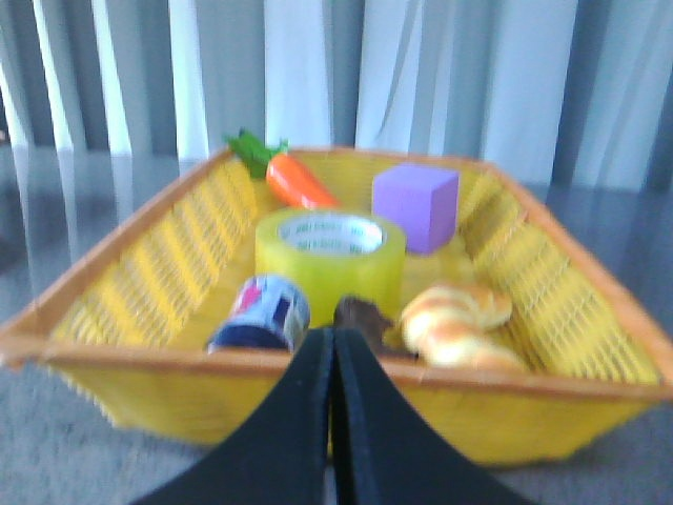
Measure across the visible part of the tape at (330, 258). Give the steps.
True size ≈ 10.4 cm
Edge pixels: (256, 265), (401, 272)
Size in pixels = √((401 − 256)² + (272 − 265)²) = 145 px
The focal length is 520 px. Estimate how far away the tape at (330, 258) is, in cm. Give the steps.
Depth = focal length × true size ÷ size in pixels = 520 × 10.4 ÷ 145 = 37.3 cm
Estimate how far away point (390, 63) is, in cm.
69.8
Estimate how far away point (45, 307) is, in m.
0.23
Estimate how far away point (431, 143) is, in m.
0.74
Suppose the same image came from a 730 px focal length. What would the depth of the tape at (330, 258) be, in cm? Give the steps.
Depth = focal length × true size ÷ size in pixels = 730 × 10.4 ÷ 145 = 52.4 cm
